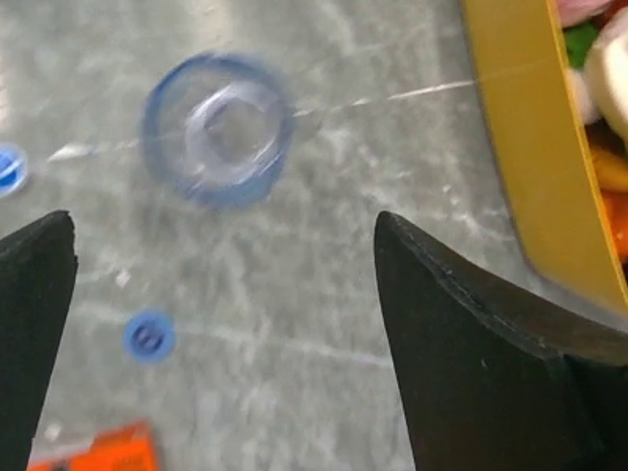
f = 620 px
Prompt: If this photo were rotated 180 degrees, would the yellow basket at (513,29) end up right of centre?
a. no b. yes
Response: a

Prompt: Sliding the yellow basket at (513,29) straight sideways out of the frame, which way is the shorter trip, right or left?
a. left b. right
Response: b

